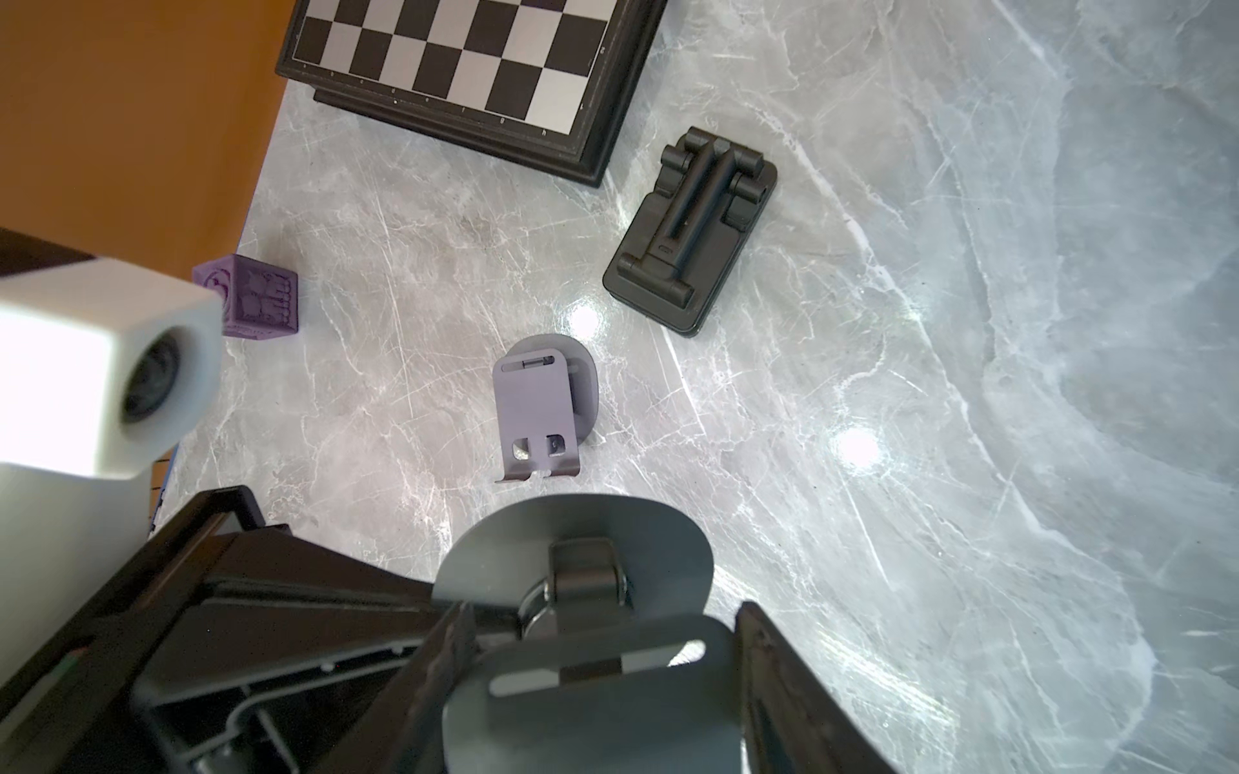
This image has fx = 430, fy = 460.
**Question:** Looking at the picture, what's the actual width of the black holder at <694, 221>? (Unit: mm) Format: JSON
**Answer:** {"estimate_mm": 70}

**Question:** In this image, is the grey-purple stand at <544, 375> narrower than 57 mm? Format: JSON
**Answer:** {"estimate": false}

**Question:** Which of these two is further from the camera: the purple cube at <255, 288>, the black holder at <694, 221>? Format: JSON
**Answer:** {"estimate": "purple cube"}

